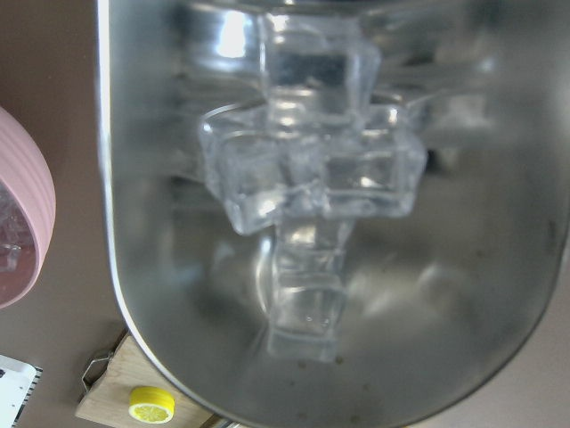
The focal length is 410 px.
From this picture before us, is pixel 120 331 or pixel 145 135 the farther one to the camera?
pixel 120 331

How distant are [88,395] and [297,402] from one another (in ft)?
1.554

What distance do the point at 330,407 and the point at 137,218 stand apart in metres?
0.133

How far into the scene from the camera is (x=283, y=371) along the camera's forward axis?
0.218 meters

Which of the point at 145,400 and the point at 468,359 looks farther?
the point at 145,400

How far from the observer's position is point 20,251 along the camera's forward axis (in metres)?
0.332

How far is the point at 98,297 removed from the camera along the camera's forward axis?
0.461 meters

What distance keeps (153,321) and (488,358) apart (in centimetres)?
17.6

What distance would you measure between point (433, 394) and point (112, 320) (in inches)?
15.52

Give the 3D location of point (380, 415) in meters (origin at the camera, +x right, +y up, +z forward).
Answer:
(0.047, -0.099, 0.202)

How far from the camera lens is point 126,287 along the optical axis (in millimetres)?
191

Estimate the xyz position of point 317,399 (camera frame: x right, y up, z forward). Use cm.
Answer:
(1.6, -9.4, 20.7)

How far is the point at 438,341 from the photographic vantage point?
234mm

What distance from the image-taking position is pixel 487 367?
0.218 m

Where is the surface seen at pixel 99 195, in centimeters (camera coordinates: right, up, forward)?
(-17.0, 1.5, 37.6)

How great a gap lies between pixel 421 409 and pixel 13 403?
588 millimetres

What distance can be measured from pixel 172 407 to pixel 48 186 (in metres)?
0.371

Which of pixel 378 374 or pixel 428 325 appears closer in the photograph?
pixel 378 374

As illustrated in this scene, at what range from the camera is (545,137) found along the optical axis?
0.755 feet

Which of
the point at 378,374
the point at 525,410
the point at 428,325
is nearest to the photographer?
the point at 378,374

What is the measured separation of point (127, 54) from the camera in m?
0.187

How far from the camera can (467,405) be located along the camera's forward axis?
23.04 inches

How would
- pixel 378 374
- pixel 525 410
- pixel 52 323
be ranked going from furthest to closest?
pixel 525 410, pixel 52 323, pixel 378 374
